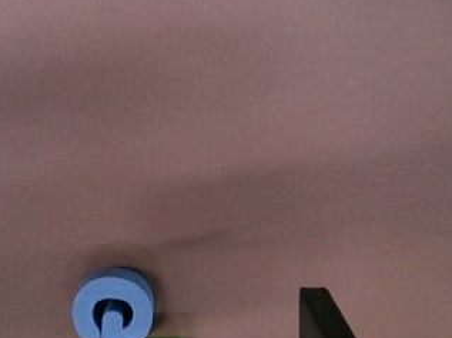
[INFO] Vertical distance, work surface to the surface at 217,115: 0.0 cm
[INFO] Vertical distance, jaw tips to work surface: 4.8 cm
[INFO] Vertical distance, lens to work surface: 19.4 cm
